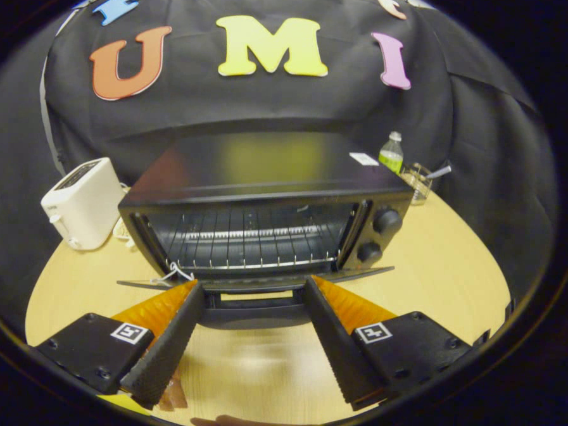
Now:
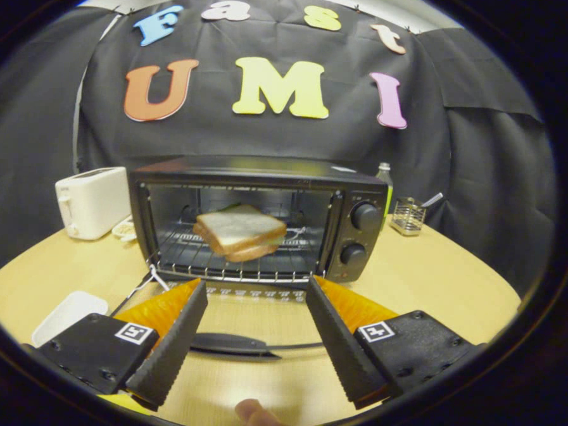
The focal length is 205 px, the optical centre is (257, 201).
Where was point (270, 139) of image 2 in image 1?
[265, 100]
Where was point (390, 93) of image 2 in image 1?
[393, 54]
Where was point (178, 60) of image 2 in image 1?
[147, 30]
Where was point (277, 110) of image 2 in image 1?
[269, 69]
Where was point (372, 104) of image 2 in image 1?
[374, 63]
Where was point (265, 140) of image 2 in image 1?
[258, 102]
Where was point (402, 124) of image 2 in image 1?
[406, 85]
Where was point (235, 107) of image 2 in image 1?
[221, 70]
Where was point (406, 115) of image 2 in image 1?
[410, 76]
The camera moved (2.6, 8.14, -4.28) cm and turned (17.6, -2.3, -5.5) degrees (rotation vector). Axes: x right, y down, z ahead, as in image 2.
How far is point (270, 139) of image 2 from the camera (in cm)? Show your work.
In image 1: (265, 100)
Lens distortion: too large to triangulate
Estimated depth ≈ 66.3 cm
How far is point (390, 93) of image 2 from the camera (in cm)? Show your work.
In image 1: (393, 54)
Lens distortion: too large to triangulate
Estimated depth ≈ 60.4 cm
